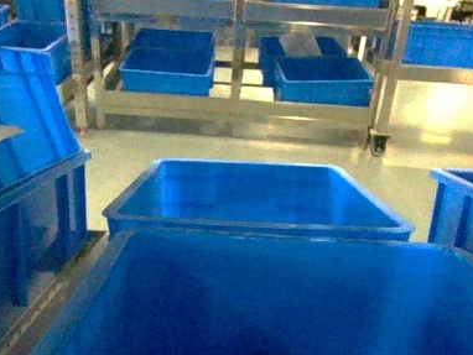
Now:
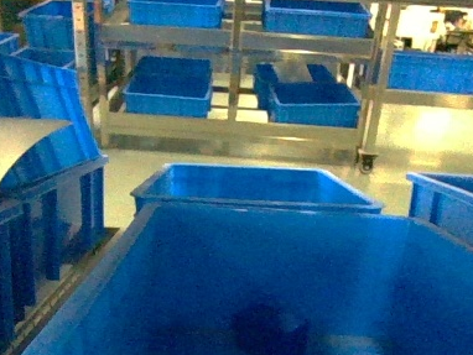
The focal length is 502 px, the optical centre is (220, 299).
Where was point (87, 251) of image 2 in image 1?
[67, 260]
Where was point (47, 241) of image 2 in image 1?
[9, 263]
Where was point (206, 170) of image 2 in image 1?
[202, 166]
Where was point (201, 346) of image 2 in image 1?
out of view
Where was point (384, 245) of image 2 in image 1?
[415, 281]
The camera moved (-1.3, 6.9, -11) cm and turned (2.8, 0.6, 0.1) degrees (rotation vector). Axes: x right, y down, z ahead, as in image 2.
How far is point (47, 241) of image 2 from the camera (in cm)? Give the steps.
Same point in image 1: (9, 263)
Lens distortion: small
With the camera's turn undone = (9, 263) rotated by (-2.8, -0.6, -0.1) degrees = (3, 288)
Disparity in y = 288 - 241 = 47 px
Pixels from centre = 288 - 299 = -11 px
Depth = (focal length * move down - pixels from centre * move ahead) / disparity = (502 * 6.9 - (-11) * (-11)) / 47 = (3463.8 - 121) / 47 = 3342.8 / 47 = 71.1 cm
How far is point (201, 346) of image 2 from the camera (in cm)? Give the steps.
Same point in image 1: out of view, so can't triangulate
Depth by eye ~ 57.8 cm
